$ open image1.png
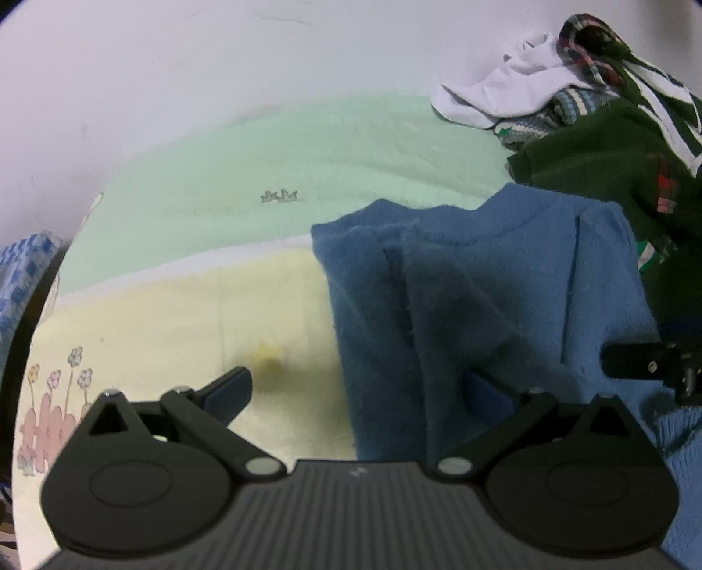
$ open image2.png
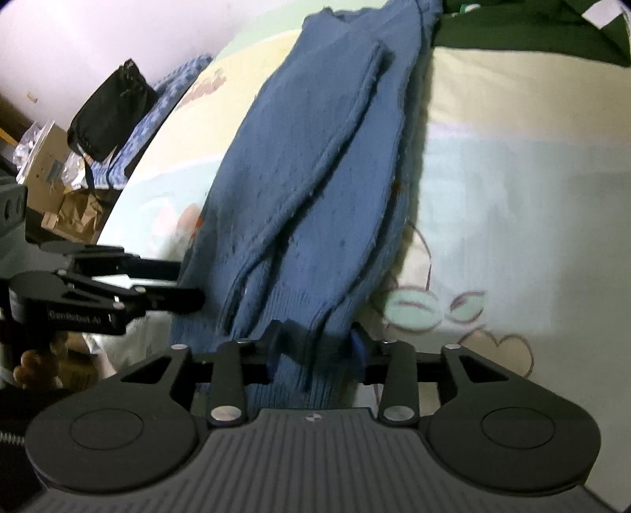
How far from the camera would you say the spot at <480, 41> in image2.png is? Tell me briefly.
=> Looks like 21.9 cm.
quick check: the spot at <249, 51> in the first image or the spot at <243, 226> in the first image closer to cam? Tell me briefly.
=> Going with the spot at <243, 226> in the first image.
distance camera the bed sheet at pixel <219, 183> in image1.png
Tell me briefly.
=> About 27.1 cm from the camera.
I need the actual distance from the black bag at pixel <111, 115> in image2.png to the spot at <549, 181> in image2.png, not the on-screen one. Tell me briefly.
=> Best guess: 82.8 cm.
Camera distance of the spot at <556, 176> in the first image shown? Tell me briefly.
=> Roughly 20.9 cm.
